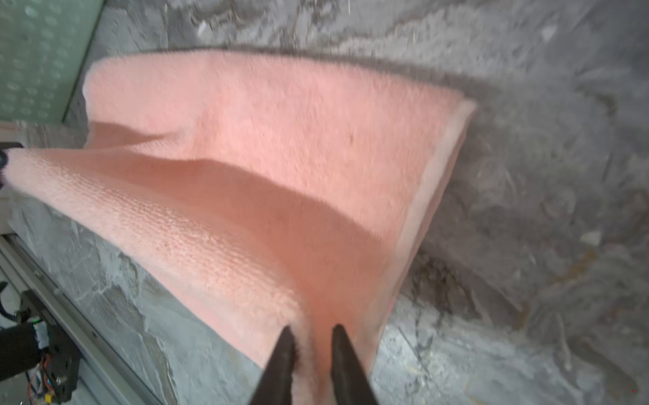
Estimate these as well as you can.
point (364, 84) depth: 13.1 centimeters
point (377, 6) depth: 14.4 centimeters
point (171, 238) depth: 11.4 centimeters
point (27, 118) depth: 28.6 centimeters
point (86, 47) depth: 28.3 centimeters
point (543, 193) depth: 11.5 centimeters
